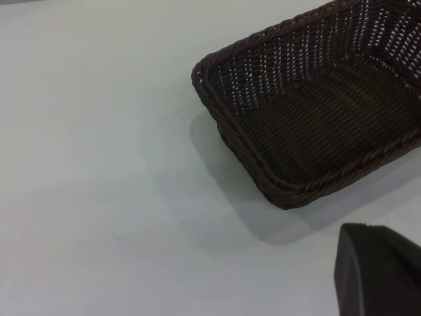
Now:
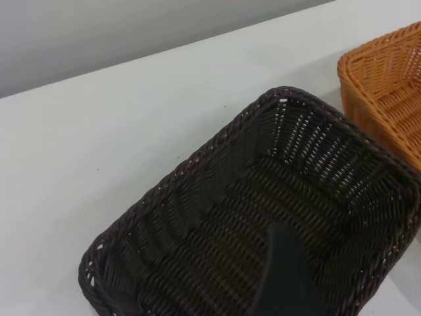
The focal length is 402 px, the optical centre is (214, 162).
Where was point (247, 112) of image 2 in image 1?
out of view
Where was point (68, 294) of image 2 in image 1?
[175, 119]
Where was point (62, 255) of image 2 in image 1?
[176, 95]
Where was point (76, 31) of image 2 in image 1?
out of view
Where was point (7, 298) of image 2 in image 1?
[131, 111]
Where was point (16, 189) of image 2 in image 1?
[152, 47]
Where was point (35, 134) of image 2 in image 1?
[173, 15]
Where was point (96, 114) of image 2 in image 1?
[223, 9]
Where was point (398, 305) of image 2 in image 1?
out of view
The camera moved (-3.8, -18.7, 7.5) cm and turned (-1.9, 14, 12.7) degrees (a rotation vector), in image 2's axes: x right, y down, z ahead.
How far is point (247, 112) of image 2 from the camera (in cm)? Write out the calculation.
Match in image 1: out of view, so can't triangulate
Depth ≈ 44.3 cm
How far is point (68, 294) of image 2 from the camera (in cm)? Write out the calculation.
Match in image 1: (175, 119)
Lens distortion: small
With the camera's turn undone = (175, 119) rotated by (1.9, -14, -12.7) degrees = (61, 124)
Shift in y = 124 − 294 = -170 px
Pixels from centre = 124 − 162 = -38 px
Depth = (focal length × move down − pixels from centre × move ahead) / shift = (402 × (-18.7) − (-38) × 7.5) / (-170) = (-7517.4 − (-285)) / (-170) = -7232.4 / (-170) = 42.5 cm
